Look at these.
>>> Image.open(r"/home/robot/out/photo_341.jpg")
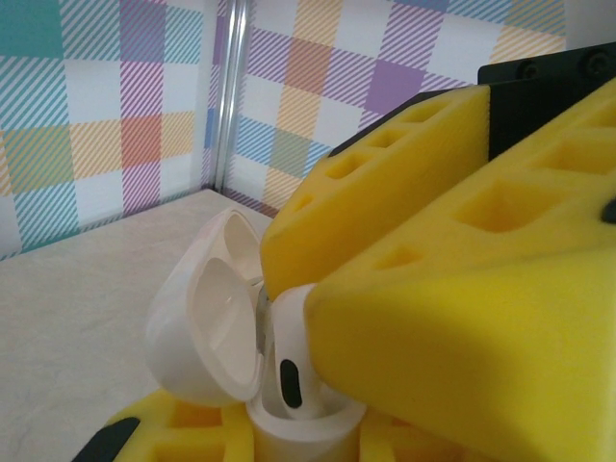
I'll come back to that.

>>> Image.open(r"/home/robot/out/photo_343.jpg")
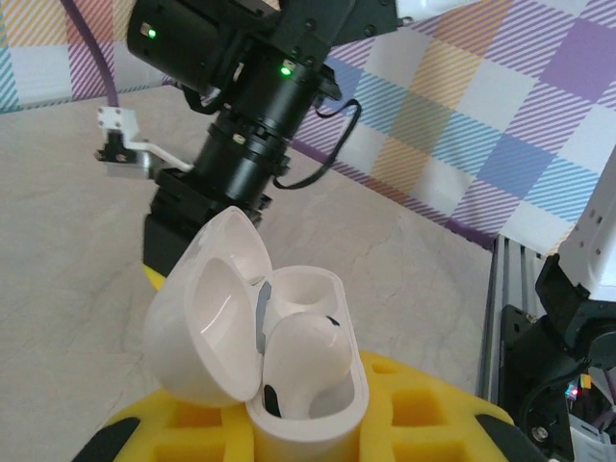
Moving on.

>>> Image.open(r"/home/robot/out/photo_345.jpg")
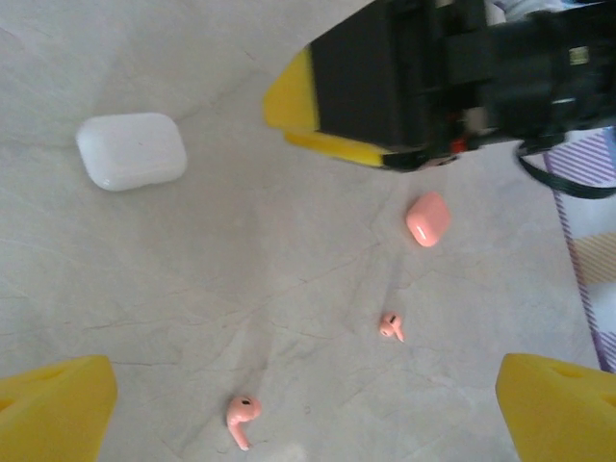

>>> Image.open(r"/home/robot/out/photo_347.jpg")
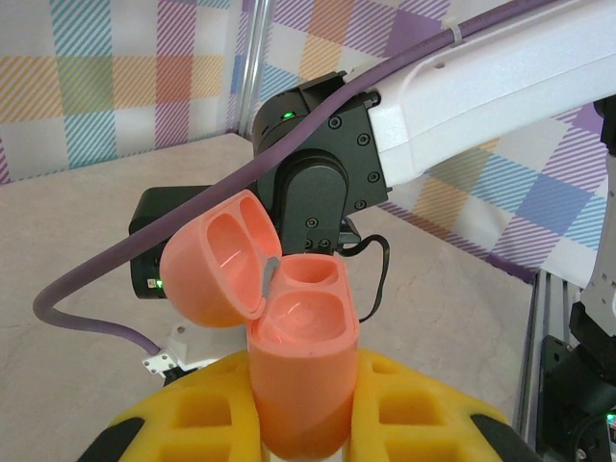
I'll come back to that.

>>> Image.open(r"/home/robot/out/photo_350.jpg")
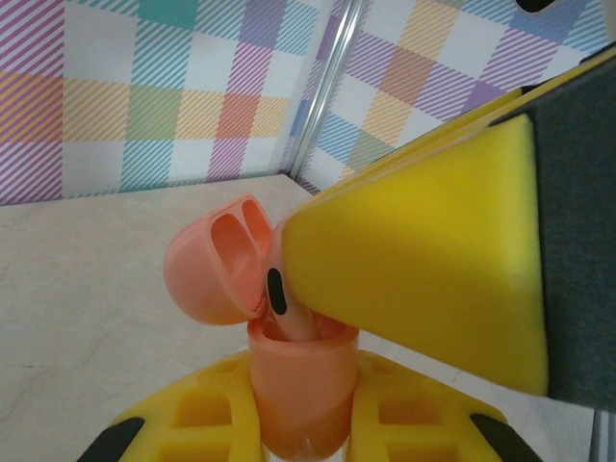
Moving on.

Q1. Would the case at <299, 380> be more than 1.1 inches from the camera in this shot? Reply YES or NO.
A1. YES.

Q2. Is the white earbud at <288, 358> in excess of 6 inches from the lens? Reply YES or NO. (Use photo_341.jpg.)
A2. NO.

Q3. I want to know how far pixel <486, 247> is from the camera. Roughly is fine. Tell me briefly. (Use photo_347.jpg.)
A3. Measured from the camera, pixel <486, 247> is 30 inches away.

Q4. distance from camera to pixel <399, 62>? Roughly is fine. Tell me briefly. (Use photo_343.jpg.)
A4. Pixel <399, 62> appears at a camera distance of 25 inches.

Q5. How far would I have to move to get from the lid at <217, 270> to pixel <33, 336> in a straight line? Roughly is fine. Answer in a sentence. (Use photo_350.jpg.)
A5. The estimated distance from pixel <33, 336> to the lid at <217, 270> is 15 inches.

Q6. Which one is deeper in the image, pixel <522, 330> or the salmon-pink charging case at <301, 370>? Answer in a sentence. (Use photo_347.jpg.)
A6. Of the two, the salmon-pink charging case at <301, 370> and pixel <522, 330>, the farther is pixel <522, 330>.

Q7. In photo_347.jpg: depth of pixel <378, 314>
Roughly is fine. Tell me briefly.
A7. The distance between the lens and pixel <378, 314> is 20 inches.

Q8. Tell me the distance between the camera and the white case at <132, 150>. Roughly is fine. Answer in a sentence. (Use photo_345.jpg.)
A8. The camera is separated from the white case at <132, 150> by 9 inches.

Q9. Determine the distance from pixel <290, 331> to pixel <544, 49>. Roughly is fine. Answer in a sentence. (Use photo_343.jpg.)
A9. A string stretched from pixel <290, 331> to pixel <544, 49> would measure 26 inches.

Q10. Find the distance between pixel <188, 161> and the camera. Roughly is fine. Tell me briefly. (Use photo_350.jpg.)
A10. The depth of pixel <188, 161> is 27 inches.

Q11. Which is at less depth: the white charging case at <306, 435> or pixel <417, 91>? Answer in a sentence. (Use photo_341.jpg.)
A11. Of the white charging case at <306, 435> and pixel <417, 91>, the one in front from the camera's view is the white charging case at <306, 435>.

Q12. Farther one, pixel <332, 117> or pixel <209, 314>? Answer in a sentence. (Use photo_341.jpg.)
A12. Between pixel <332, 117> and pixel <209, 314>, the greater distance from the camera belongs to pixel <332, 117>.

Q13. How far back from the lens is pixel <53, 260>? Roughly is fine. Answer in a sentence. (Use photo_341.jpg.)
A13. The estimated depth of pixel <53, 260> from the camera is 21 inches.

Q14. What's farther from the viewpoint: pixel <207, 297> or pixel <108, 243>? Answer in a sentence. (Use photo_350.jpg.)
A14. Of pixel <207, 297> and pixel <108, 243>, the one sitting further away is pixel <108, 243>.

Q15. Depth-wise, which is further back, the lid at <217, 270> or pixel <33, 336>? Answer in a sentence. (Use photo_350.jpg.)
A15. Between pixel <33, 336> and the lid at <217, 270>, the one that lies farther from the camera is pixel <33, 336>.

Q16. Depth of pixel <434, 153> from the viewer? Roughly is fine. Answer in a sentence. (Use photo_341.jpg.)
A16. From where the picture was taken, pixel <434, 153> is about 3 inches away.

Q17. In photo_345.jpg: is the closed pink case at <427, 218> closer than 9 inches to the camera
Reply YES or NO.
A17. NO.

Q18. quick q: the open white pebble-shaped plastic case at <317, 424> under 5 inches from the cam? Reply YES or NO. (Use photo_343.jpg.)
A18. YES.

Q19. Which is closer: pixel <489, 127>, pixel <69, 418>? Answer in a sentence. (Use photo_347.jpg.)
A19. Measured from the camera, the closer of pixel <489, 127> and pixel <69, 418> is pixel <489, 127>.

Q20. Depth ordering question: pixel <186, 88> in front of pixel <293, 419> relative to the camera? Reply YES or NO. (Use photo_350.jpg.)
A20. NO.

